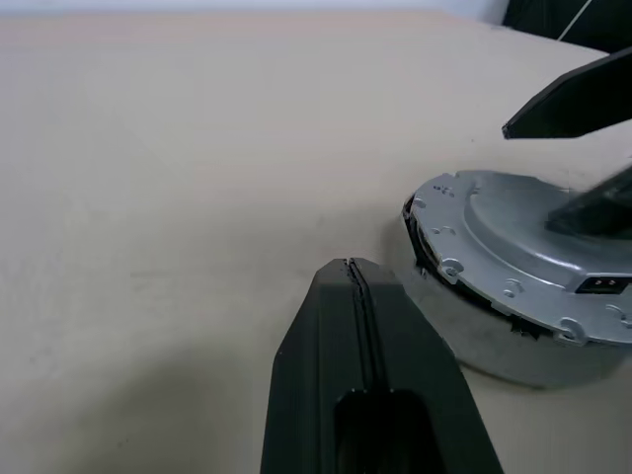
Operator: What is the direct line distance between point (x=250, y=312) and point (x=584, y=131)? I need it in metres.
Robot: 0.160 m
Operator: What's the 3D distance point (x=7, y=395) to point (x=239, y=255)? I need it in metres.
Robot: 0.087 m
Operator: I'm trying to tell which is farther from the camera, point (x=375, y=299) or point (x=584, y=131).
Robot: point (x=584, y=131)
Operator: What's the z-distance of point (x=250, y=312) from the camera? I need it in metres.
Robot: 0.140 m
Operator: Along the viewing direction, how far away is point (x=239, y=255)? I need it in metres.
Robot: 0.164 m
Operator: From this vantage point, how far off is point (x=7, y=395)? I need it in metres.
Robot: 0.111 m
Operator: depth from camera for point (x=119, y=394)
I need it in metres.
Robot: 0.114 m
